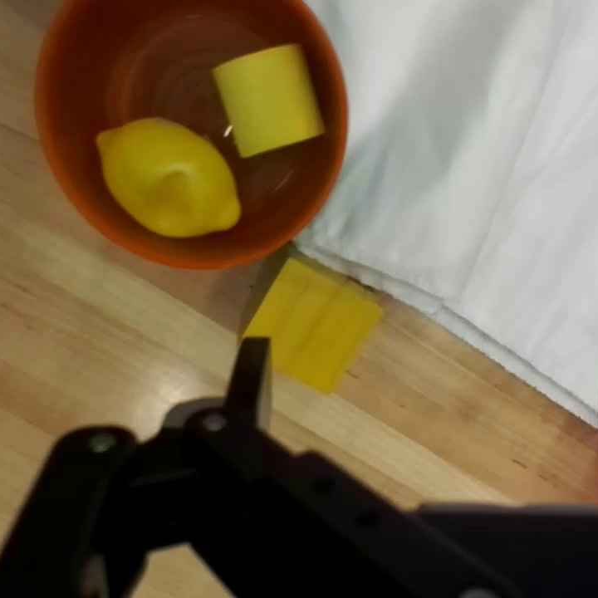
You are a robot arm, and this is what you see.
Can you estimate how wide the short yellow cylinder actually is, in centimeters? 3.5
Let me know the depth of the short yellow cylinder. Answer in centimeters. 23.1
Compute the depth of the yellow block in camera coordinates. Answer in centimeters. 27.5
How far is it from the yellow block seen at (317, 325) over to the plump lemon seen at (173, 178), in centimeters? 9.0
